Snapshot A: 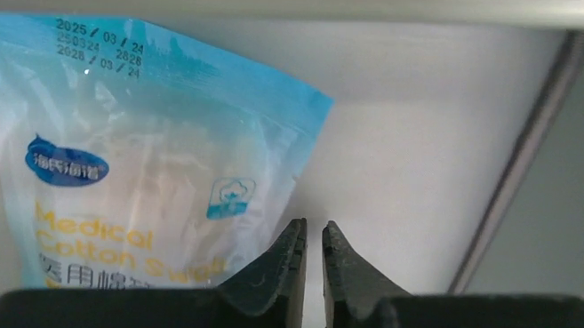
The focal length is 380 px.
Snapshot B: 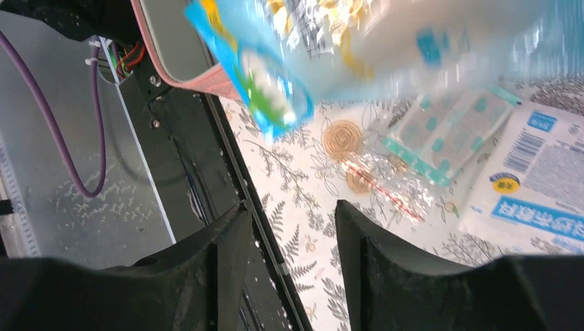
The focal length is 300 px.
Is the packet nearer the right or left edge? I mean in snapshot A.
left
